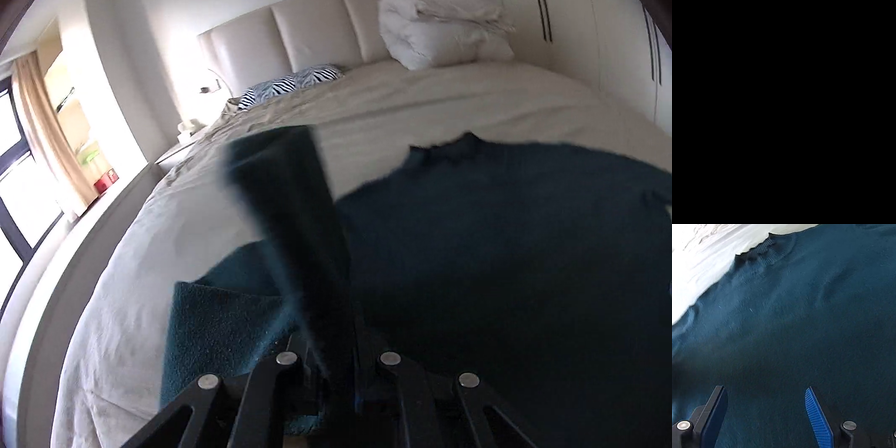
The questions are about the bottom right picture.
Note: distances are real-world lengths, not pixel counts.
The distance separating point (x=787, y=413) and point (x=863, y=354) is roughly 0.094m.
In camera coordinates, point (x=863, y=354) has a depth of 0.160m.
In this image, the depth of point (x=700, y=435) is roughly 0.066m.
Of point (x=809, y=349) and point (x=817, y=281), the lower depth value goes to point (x=809, y=349).
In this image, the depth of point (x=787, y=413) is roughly 0.171m.
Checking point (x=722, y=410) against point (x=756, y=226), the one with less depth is point (x=722, y=410).
